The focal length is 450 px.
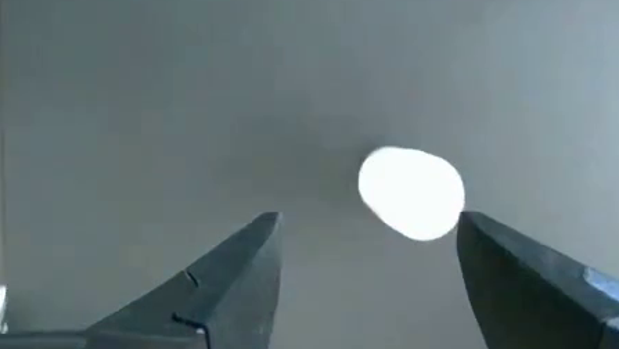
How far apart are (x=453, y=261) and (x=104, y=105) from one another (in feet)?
0.63

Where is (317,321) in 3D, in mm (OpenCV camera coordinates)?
(5, 76, 236)

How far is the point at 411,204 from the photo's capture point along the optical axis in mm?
181

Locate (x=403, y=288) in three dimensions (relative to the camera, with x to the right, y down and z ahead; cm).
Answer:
(5.0, 6.0, 23.8)

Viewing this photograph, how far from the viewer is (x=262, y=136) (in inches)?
8.88

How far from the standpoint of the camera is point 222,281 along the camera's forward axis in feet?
0.24

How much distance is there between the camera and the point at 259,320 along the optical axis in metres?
0.09

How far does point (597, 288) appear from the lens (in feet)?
0.21

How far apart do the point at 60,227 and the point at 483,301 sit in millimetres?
204

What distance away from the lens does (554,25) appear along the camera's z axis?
0.755 feet

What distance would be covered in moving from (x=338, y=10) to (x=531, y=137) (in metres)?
0.12

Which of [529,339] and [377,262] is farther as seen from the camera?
[377,262]

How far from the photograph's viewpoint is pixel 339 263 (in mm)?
234

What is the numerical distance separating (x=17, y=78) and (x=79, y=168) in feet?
0.16

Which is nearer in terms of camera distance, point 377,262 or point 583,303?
point 583,303

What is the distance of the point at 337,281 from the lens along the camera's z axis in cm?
23.5

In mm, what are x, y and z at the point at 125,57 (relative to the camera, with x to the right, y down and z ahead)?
(-87, -56, 218)

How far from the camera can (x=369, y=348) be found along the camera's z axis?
0.24 meters

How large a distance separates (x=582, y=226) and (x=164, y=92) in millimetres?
233

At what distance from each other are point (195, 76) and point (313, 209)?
3.43 inches

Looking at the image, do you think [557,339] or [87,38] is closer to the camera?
[557,339]
